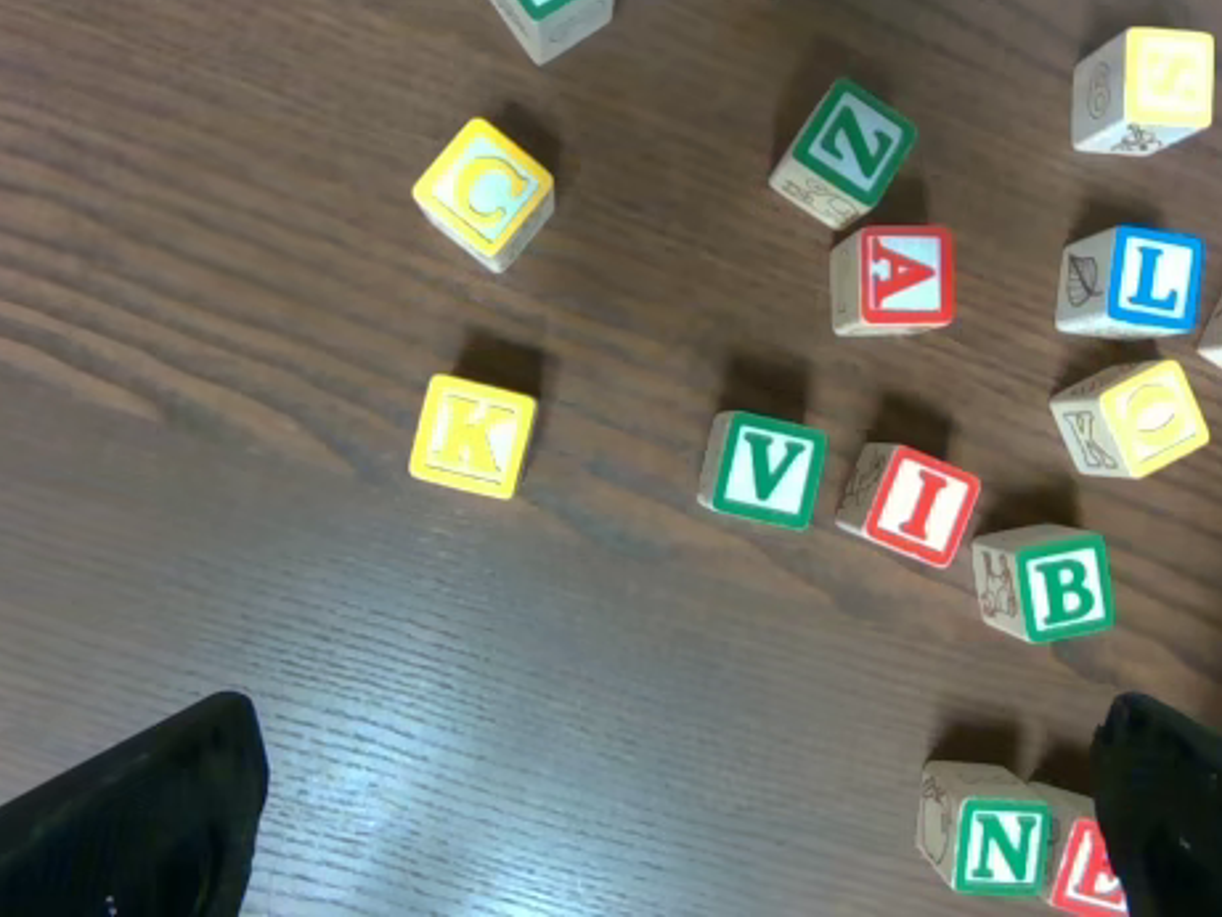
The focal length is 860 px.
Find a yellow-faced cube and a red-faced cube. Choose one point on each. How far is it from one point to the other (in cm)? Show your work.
Yellow-faced cube: at (486, 186), depth ~ 24.3 cm
Red-faced cube: at (891, 263), depth ~ 25.7 cm
Offset in the image plane ~ 11.9 cm
Depth offset = 25.7 - 24.3 = 1.4 cm
Distance = sqrt(offset in the image plane**2 + depth offset**2) = sqrt(11.9**2 + 1.4**2) = 12.0 cm
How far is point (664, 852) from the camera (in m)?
0.280
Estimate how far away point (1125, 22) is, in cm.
29.8
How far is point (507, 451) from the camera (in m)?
0.244
